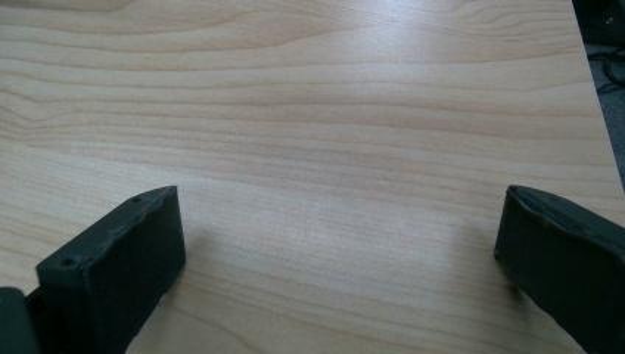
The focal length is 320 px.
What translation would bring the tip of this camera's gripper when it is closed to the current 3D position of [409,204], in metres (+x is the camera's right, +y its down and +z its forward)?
(0.023, 0.003, -0.007)

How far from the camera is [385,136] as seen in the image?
0.12m

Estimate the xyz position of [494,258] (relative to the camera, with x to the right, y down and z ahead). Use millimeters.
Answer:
(56, 25, 97)

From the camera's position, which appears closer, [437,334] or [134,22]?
[437,334]

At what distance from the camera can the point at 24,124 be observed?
0.12 metres

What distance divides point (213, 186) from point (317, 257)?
0.04 m

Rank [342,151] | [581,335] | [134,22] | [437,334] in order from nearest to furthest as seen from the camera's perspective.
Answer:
[581,335] → [437,334] → [342,151] → [134,22]

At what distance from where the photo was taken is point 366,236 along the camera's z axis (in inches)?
3.94

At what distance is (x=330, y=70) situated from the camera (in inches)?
5.18

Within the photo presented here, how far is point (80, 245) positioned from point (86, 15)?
139 mm

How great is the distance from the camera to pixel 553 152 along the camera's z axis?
0.11 meters

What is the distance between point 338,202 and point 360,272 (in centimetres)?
2.3

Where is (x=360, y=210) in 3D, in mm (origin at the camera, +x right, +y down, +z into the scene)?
(16, 11, 104)

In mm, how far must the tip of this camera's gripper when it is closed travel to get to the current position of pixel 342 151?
16

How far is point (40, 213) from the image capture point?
4.10 inches

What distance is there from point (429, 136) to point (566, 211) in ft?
0.18

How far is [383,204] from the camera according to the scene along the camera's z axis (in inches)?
4.14

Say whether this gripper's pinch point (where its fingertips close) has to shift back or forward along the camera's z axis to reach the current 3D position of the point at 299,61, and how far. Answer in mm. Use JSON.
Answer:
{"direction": "forward", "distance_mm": 21}

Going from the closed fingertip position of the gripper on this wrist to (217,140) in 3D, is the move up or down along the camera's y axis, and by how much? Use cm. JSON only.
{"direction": "up", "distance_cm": 2.0}

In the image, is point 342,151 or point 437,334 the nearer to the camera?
point 437,334

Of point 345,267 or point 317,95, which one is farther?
point 317,95

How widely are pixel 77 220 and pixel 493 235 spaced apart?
13.3 centimetres

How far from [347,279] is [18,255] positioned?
3.97 inches

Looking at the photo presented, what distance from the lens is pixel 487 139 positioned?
0.381ft

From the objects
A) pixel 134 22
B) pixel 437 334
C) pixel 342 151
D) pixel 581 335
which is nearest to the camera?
pixel 581 335

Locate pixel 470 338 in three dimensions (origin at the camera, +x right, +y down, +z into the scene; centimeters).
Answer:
(4.4, 4.4, 8.7)

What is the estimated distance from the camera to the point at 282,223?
102 mm
